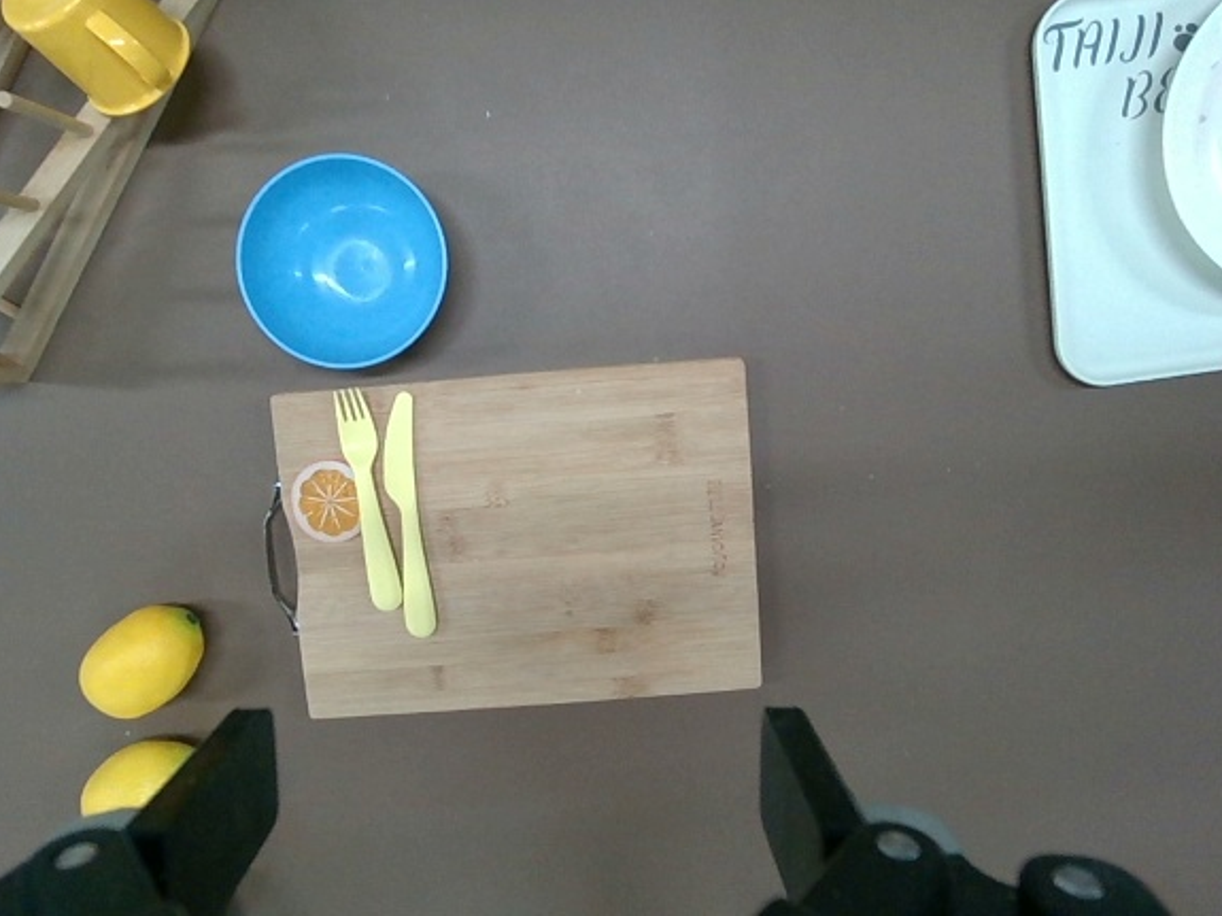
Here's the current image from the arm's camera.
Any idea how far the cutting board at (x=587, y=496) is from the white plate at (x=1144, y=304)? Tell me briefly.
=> distance from the cutting board at (x=587, y=496) to the white plate at (x=1144, y=304) is roughly 410 mm
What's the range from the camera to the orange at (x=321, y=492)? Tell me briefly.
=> From the lens, the orange at (x=321, y=492) is about 570 mm away.
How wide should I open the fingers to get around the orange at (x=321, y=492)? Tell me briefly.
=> From the image, the width of the orange at (x=321, y=492) is estimated at 45 mm.
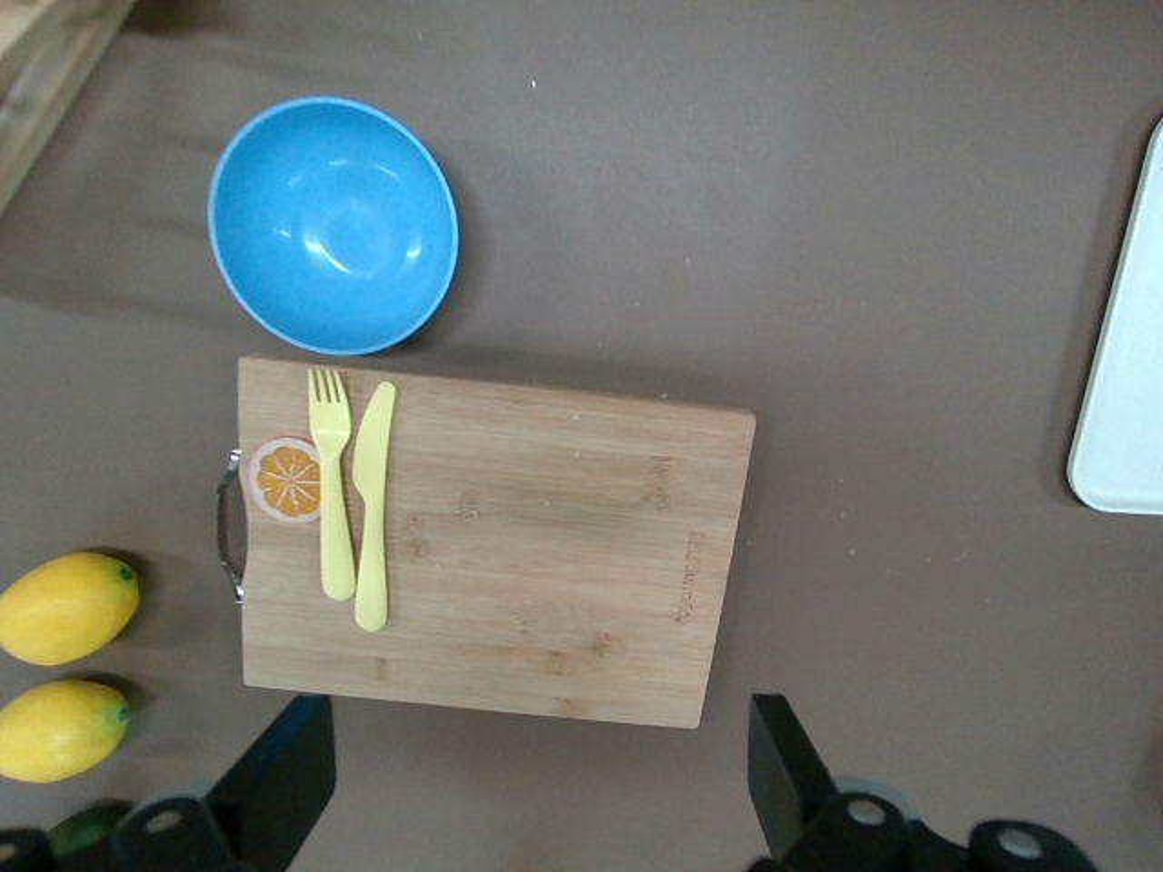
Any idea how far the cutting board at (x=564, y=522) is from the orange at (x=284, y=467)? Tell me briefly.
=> distance from the cutting board at (x=564, y=522) to the orange at (x=284, y=467) is roughly 183 mm
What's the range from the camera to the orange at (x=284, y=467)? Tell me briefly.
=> From the lens, the orange at (x=284, y=467) is about 450 mm away.
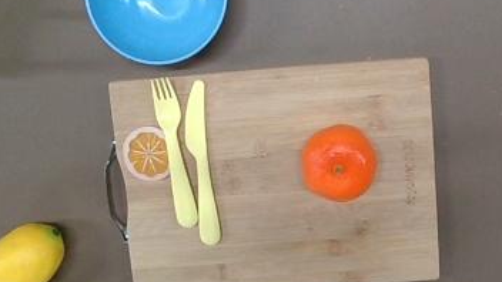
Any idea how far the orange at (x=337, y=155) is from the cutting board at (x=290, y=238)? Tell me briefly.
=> distance from the orange at (x=337, y=155) to the cutting board at (x=290, y=238) is roughly 127 mm
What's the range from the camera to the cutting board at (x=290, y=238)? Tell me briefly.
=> From the lens, the cutting board at (x=290, y=238) is about 583 mm away.
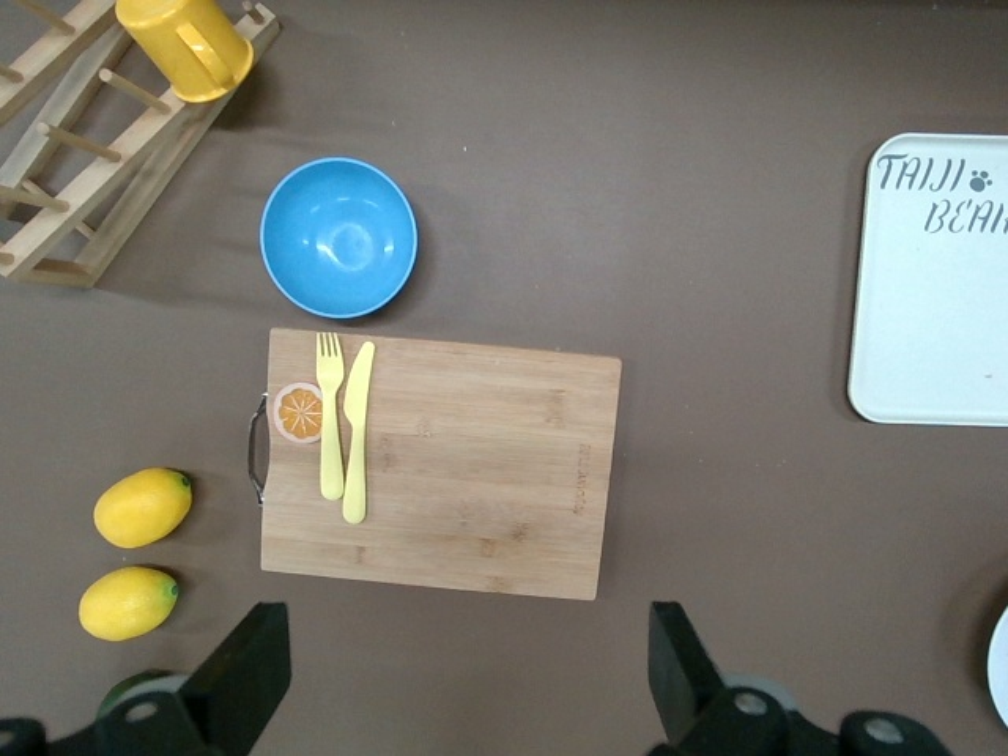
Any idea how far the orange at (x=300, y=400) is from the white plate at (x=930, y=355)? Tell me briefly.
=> distance from the orange at (x=300, y=400) to the white plate at (x=930, y=355) is roughly 594 mm
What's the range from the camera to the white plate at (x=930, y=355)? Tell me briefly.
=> From the lens, the white plate at (x=930, y=355) is about 573 mm away.
